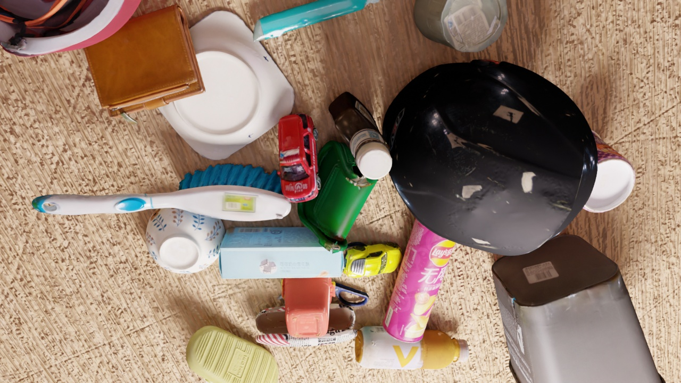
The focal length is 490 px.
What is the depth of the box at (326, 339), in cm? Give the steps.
Opposite edges: (256, 325), (355, 319)
Real span across the line of sight ≈ 15.9 cm
Span in pixels = √((355 − 256)² + (325 − 319)²) = 99 px
Distance = focal length × real span / span in pixels = 490 × 15.9 / 99 = 78.7 cm
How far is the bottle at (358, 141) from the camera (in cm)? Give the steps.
Opposite edges: (340, 94), (384, 176)
Real span across the line of sight ≈ 11.3 cm
Span in pixels = √((384 − 340)² + (176 − 94)²) = 93 px
Distance = focal length × real span / span in pixels = 490 × 11.3 / 93 = 59.5 cm
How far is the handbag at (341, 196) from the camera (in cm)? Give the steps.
Opposite edges: (349, 149), (312, 232)
Real span across the line of sight ≈ 12.3 cm
Span in pixels = √((349 − 312)² + (232 − 149)²) = 91 px
Distance = focal length × real span / span in pixels = 490 × 12.3 / 91 = 66.2 cm
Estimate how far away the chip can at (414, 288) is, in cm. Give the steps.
Opposite edges: (435, 233), (399, 340)
Real span across the line of sight ≈ 17.6 cm
Span in pixels = √((435 − 399)² + (340 − 233)²) = 113 px
Distance = focal length × real span / span in pixels = 490 × 17.6 / 113 = 76.3 cm
